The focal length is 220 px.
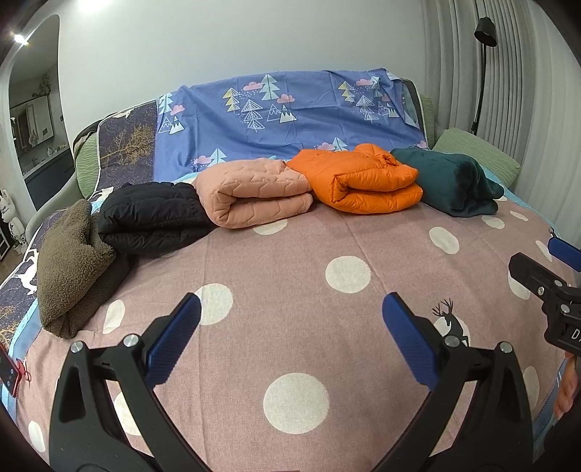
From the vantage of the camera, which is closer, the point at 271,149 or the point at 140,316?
the point at 140,316

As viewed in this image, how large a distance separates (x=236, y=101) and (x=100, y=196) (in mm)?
889

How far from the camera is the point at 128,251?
0.320 metres

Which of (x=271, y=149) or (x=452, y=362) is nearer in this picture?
(x=452, y=362)

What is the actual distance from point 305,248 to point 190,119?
0.993 metres

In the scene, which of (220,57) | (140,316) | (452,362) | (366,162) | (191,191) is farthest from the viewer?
(220,57)

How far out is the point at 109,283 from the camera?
1.022 feet

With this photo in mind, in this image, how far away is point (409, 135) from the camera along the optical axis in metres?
1.061

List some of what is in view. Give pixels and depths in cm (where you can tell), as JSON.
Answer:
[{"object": "pink quilted jacket", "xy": [254, 192], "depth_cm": 40.8}, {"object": "doorway", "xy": [32, 127]}, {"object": "blue tree-print sheet", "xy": [290, 119], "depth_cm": 101.2}, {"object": "brown fleece", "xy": [70, 265]}, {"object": "black floor lamp", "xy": [483, 72]}, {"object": "dark green fleece", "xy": [450, 181], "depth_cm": 38.3}]

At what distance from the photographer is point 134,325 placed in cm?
26.1

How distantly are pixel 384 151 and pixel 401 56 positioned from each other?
128.5 centimetres

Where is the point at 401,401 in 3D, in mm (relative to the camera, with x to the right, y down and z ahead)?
(120, 183, 167)

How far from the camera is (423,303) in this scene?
26.1cm

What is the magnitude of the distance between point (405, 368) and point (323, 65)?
1.420m

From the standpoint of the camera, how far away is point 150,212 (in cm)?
34.4

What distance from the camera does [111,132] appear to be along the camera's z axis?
0.905 metres

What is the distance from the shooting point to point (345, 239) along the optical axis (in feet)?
1.250

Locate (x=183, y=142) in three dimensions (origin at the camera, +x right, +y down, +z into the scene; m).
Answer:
(-0.526, -0.440, 0.945)
